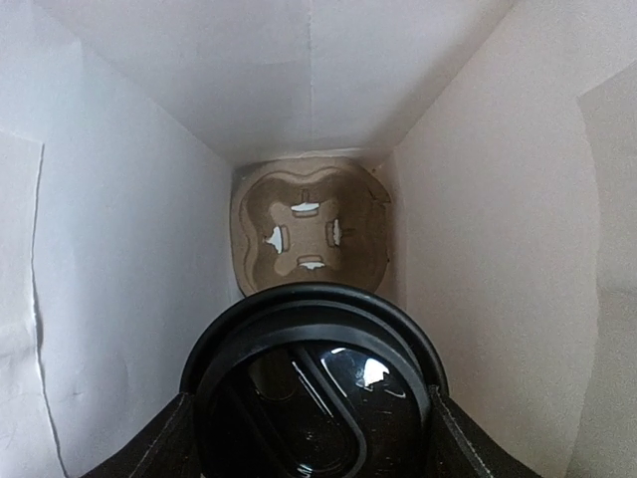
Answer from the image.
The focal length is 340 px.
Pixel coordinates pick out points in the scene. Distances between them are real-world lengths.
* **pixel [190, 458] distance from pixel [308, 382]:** 4.4 centimetres.
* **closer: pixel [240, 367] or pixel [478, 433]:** Pixel [478, 433].
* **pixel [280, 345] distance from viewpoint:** 8.8 centimetres.
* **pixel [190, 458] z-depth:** 8.3 centimetres.
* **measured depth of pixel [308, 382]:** 8.8 centimetres.
